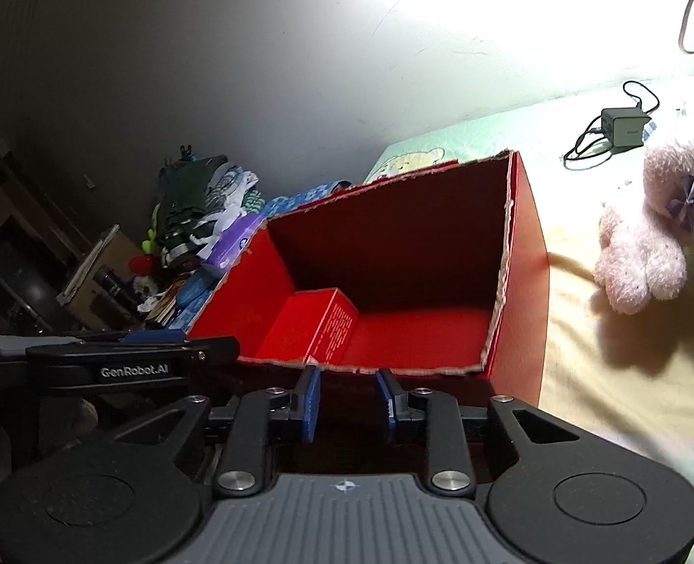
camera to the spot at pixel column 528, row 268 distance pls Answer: About 21.7 cm.
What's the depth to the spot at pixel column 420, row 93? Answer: About 63.8 cm.
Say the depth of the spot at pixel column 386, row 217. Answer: About 34.8 cm.
